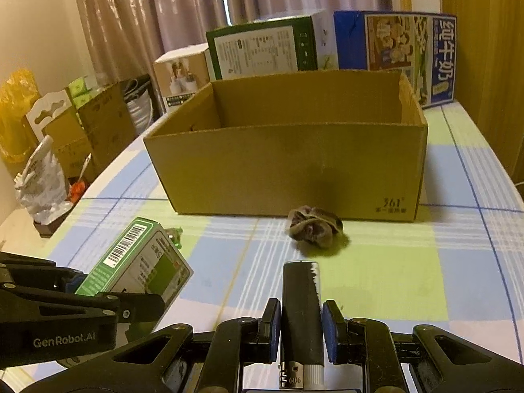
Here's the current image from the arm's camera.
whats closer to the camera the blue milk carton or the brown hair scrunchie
The brown hair scrunchie sits closer.

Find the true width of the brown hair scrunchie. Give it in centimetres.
The brown hair scrunchie: about 4.0 centimetres.

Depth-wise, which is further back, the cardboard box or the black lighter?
It would be the cardboard box.

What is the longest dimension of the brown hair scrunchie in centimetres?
6.2 centimetres end to end.

